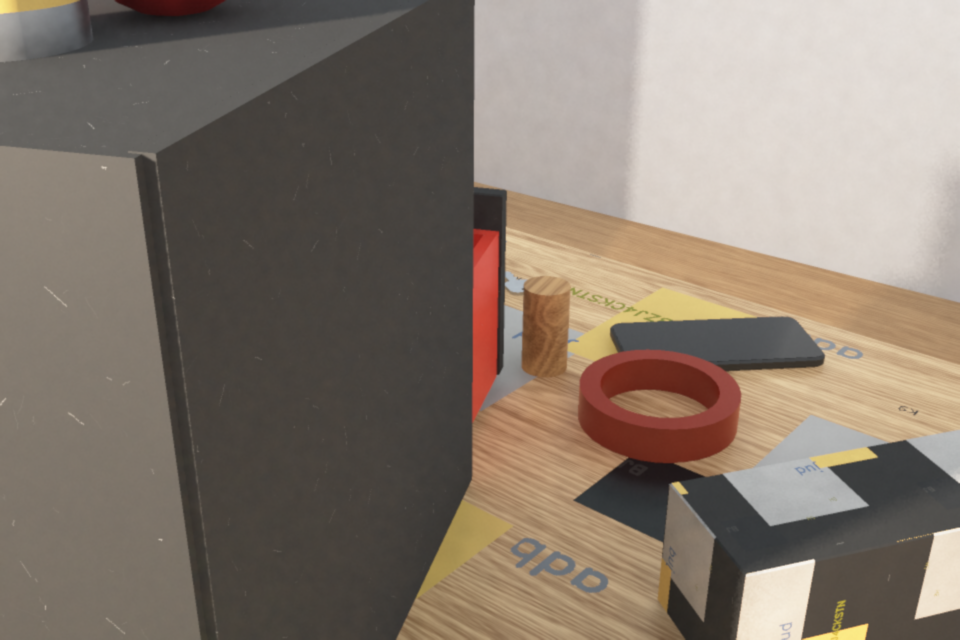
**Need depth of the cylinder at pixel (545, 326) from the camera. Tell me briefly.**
The z-distance from the camera to the cylinder at pixel (545, 326) is 734 mm.

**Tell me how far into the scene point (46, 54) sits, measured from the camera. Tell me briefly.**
Point (46, 54) has a depth from the camera of 351 mm.

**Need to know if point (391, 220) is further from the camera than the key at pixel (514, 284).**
no

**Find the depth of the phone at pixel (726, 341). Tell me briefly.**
The phone at pixel (726, 341) is at a depth of 785 mm.

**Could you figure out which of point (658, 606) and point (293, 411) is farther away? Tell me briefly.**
Between point (658, 606) and point (293, 411), the object deeper in the scene is point (658, 606).

